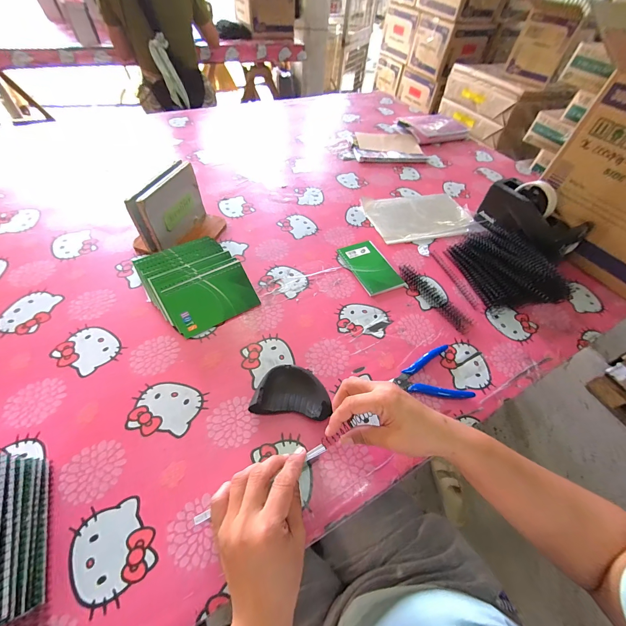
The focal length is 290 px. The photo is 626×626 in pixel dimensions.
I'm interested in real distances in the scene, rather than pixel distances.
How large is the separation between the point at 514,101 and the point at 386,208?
5.408ft

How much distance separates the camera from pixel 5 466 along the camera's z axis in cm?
27.7

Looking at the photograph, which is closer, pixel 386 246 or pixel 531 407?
pixel 386 246

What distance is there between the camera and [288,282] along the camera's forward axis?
1.742 ft

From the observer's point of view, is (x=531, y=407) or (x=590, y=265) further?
(x=531, y=407)

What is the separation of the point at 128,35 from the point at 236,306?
1.55m

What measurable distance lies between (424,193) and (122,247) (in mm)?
718

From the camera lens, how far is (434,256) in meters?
0.60

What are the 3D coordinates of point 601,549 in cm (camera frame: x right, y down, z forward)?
(25.8, 21.1, 25.7)

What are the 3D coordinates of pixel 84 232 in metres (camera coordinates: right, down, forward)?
(-0.456, -0.162, 0.576)

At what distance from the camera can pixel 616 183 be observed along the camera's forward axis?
0.52m

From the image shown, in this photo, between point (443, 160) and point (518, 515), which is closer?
point (518, 515)

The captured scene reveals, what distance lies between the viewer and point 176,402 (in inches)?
15.21

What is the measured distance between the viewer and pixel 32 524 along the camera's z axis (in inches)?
11.14

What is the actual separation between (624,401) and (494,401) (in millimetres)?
1424

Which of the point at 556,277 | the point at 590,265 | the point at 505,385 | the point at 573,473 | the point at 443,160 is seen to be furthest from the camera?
the point at 573,473

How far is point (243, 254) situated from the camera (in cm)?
56.6

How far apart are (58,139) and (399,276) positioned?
3.346 ft

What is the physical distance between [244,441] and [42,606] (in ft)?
0.72

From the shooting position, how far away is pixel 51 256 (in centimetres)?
52.7

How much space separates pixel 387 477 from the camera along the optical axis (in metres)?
0.35

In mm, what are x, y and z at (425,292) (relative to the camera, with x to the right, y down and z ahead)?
(208, -38, 534)

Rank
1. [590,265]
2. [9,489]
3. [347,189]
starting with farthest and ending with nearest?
[347,189], [590,265], [9,489]
